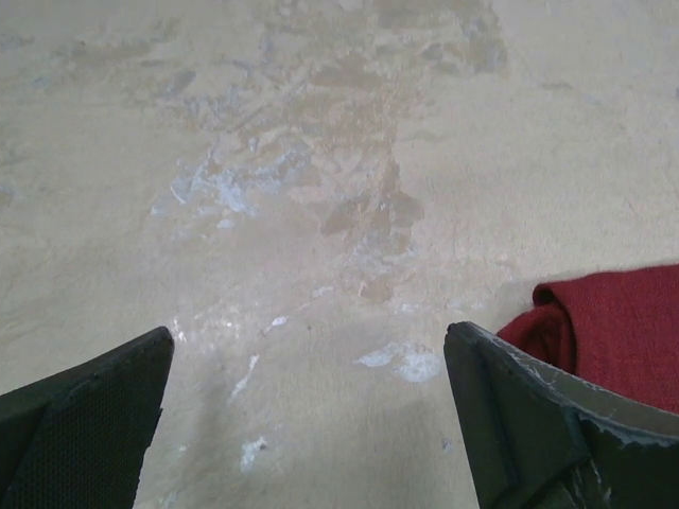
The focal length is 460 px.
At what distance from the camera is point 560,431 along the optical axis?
0.081 metres

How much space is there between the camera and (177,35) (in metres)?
0.259

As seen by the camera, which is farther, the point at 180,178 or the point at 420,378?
the point at 180,178

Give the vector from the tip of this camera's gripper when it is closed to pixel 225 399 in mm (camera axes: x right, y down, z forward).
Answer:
(-36, 29, 27)

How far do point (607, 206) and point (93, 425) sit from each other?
22.7cm

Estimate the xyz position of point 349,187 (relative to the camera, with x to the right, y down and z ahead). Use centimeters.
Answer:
(0.5, -3.2, 21.8)

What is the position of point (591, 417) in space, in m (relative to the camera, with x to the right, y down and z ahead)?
(0.043, 0.028, 0.077)

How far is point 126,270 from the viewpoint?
19.7cm

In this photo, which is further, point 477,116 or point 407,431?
point 477,116

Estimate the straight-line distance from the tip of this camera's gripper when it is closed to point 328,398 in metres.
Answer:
0.041

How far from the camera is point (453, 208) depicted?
21.5 centimetres

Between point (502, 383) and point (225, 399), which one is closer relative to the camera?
point (502, 383)

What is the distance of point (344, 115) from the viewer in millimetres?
237

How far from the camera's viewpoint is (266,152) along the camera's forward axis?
0.740ft

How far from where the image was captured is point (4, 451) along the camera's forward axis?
0.234 ft

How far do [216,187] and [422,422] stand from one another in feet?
0.454

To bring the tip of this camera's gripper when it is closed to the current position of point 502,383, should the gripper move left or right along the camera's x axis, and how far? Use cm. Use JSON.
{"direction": "right", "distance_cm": 4.7}

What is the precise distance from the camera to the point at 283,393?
0.177 m

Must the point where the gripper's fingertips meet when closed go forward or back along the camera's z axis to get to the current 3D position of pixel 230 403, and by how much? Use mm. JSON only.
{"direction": "forward", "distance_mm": 27}

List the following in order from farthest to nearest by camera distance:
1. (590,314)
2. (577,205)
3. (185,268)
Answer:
1. (577,205)
2. (185,268)
3. (590,314)

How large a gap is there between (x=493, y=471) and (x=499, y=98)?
0.197m

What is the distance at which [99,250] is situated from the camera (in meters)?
0.200

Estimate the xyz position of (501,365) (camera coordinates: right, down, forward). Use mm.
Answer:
(40, 27, 112)

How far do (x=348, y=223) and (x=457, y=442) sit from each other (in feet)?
0.335

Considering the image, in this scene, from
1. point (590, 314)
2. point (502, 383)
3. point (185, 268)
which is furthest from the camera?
point (185, 268)

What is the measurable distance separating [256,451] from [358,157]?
0.140 meters

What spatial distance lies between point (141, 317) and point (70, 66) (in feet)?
0.511
